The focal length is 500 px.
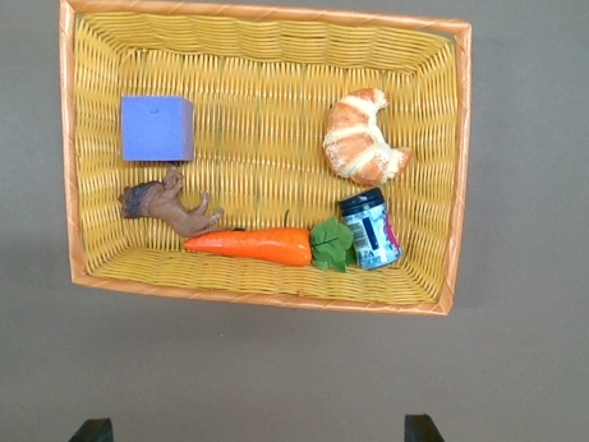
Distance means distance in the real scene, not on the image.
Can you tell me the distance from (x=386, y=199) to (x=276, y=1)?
242mm

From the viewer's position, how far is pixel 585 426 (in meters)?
0.565

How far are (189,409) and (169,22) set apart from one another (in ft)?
1.408

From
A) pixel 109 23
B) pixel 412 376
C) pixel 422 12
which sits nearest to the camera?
pixel 109 23

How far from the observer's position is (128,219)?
550 mm

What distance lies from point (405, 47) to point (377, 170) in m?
0.123

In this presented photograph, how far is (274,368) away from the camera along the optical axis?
573 mm

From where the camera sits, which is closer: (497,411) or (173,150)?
(173,150)

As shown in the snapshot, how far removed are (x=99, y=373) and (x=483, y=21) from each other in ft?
1.928

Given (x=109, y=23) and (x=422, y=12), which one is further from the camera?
(x=422, y=12)

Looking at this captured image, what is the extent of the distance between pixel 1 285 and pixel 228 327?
27.3cm

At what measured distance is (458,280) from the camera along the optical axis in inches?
21.83

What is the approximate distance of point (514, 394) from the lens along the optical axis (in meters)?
0.564

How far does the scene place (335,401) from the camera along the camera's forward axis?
0.573 metres

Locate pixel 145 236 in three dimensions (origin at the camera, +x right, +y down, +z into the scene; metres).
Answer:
(-0.168, 0.018, 0.556)

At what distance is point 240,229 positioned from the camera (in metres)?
0.552

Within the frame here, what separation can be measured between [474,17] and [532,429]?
0.471 metres

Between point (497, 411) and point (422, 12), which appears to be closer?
point (422, 12)

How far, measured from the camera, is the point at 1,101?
0.557m

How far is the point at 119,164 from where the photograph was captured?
54.9cm

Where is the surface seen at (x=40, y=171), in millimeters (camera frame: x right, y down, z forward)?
(-289, -56, 562)

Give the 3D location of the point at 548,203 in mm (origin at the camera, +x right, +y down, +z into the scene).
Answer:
(280, -19, 543)

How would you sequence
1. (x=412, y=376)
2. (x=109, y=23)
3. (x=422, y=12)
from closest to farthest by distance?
(x=109, y=23)
(x=422, y=12)
(x=412, y=376)
